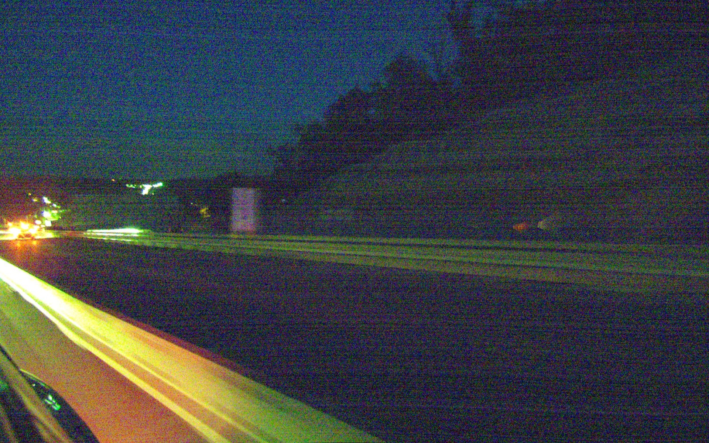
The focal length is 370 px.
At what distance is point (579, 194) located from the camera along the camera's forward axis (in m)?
40.4

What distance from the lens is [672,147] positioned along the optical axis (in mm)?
36048

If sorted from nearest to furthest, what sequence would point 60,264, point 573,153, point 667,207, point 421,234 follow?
1. point 60,264
2. point 667,207
3. point 573,153
4. point 421,234

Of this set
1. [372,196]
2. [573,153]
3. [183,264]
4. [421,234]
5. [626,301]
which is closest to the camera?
[626,301]

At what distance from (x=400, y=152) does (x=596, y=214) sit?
28276 millimetres

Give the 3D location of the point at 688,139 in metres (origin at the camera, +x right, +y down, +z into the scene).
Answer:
(32.58, -7.55, 35.30)

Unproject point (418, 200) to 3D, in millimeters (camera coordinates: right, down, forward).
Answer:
(10046, -2812, 53085)

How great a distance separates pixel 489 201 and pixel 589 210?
1073 centimetres

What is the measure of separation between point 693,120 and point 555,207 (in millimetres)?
13990

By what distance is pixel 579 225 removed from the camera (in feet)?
121

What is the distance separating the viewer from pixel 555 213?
4167 centimetres

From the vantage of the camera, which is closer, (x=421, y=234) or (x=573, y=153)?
(x=573, y=153)

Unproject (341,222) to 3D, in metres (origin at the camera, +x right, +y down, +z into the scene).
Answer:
(-1.24, 0.29, 56.63)

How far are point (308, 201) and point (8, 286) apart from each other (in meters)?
61.0

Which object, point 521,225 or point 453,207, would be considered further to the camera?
point 453,207

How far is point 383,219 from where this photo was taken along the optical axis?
5637cm

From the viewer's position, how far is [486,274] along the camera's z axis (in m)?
9.77

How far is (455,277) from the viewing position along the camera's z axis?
9.57 meters

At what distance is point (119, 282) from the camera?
10075 millimetres

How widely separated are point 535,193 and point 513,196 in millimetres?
2483

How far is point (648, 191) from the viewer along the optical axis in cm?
3672

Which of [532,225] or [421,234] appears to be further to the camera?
[421,234]

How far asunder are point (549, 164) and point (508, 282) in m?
40.0
